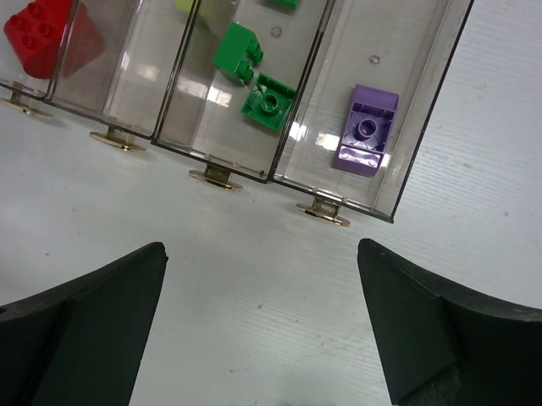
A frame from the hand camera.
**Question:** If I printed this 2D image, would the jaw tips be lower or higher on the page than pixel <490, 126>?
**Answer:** lower

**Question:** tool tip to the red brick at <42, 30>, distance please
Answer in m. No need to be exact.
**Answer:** about 0.24 metres

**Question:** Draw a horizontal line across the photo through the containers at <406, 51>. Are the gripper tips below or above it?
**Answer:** below

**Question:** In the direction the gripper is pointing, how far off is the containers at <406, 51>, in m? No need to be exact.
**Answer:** about 0.17 metres

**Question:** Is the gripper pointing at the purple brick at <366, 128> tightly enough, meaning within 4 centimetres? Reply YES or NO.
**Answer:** NO

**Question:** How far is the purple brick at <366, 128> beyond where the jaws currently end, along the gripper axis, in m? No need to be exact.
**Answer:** about 0.11 metres

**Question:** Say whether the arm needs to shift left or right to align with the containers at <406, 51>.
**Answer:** right

